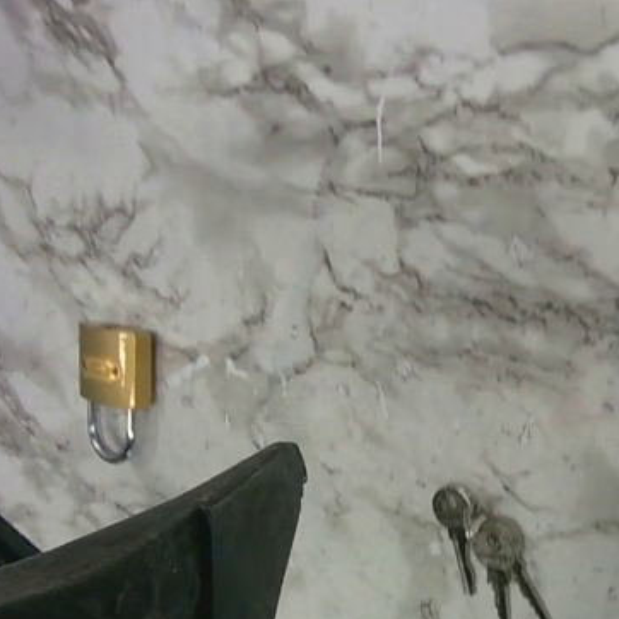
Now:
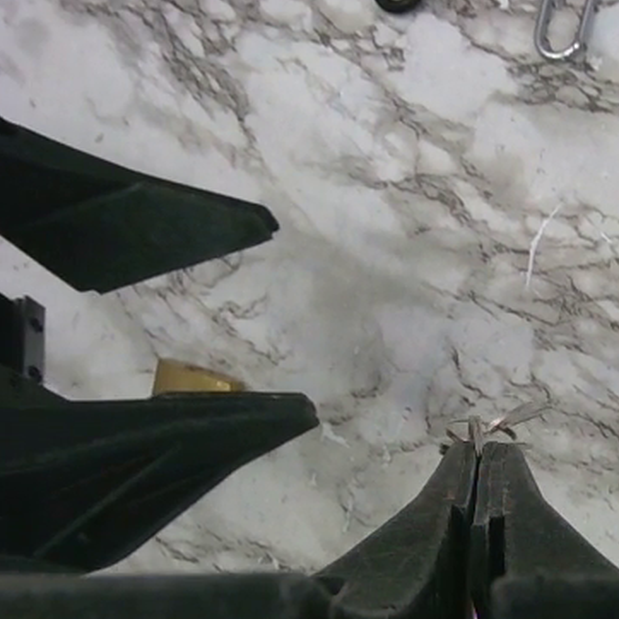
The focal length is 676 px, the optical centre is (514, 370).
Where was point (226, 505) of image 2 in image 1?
[163, 461]
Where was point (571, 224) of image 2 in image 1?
[412, 76]
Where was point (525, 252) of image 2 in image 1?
[373, 122]
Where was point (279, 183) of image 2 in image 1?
[151, 118]
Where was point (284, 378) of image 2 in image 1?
[187, 320]
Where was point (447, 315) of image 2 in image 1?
[312, 215]
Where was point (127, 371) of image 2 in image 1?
[69, 344]
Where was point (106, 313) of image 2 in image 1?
[47, 292]
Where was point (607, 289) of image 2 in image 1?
[459, 141]
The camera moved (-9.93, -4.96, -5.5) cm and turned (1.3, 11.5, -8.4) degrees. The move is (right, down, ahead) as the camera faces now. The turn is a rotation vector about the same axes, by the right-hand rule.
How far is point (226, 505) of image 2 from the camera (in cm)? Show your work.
Same point in image 1: (163, 461)
Lens distortion: small
With the camera's turn undone = (163, 461) rotated by (-1.3, -11.5, 8.4) degrees = (-46, 420)
Disparity in x = -46 - 226 = -272 px
Pixels from centre = -46 - 514 = -560 px
Depth = (focal length * move right - pixels from centre * move ahead) / disparity = (676 * (-9.93) - (-560) * (-5.5)) / (-272) = (-6712.68 - 3080) / (-272) = -9792.68 / (-272) = 36.0 cm
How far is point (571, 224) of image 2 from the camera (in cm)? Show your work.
Same point in image 1: (412, 76)
Lens distortion: small
With the camera's turn undone = (412, 76) rotated by (-1.3, -11.5, 8.4) degrees = (315, 59)
Disparity in x = 315 - 571 = -256 px
Pixels from centre = 315 - 514 = -199 px
Depth = (focal length * move right - pixels from centre * move ahead) / disparity = (676 * (-9.93) - (-199) * (-5.5)) / (-256) = (-6712.68 - 1094.5) / (-256) = -7807.18 / (-256) = 30.5 cm
